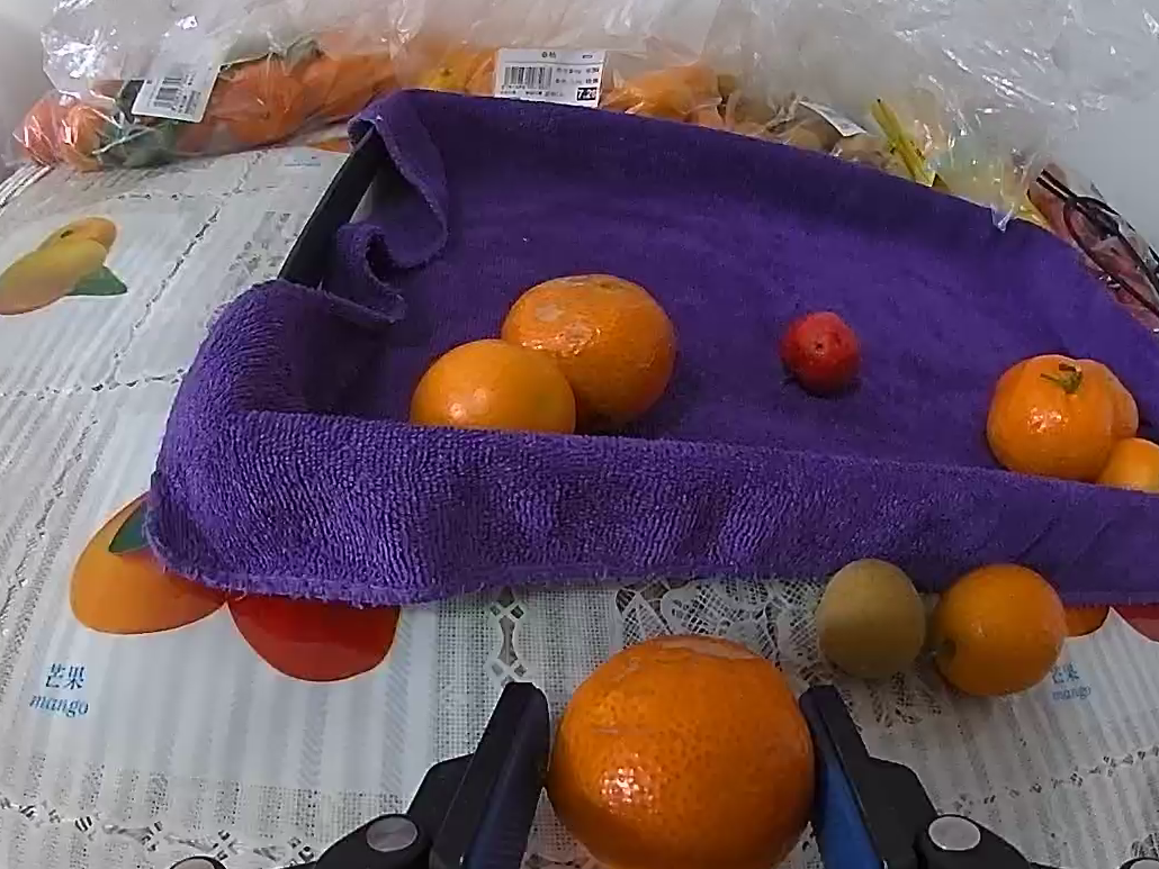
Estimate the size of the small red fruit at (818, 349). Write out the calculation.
Physical size ≈ 2.5 cm
Opposite edges: (795, 320), (848, 386)
Size in the image = √((848 - 795)² + (386 - 320)²) = 85 px
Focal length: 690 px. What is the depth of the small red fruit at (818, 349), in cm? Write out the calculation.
Distance from the camera = focal length · physical size / size in the image = 690 · 2.5 / 85 = 20.3 cm
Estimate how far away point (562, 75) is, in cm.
29.0
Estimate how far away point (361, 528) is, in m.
0.115
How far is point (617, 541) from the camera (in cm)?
13.4
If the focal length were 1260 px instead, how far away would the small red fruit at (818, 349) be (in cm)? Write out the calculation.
Distance from the camera = focal length · physical size / size in the image = 1260 · 2.5 / 85 = 37.1 cm
